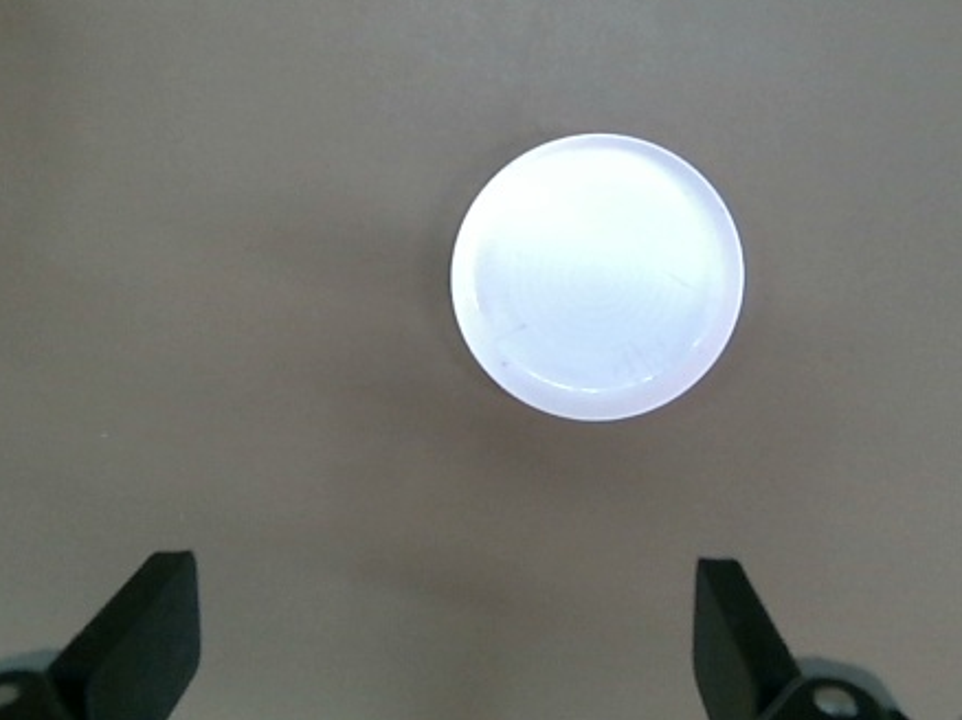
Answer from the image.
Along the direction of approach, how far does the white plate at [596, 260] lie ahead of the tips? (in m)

Around 0.391m

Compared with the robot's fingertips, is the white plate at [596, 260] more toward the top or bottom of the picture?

Top

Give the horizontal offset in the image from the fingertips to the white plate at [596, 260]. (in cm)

7.0cm right

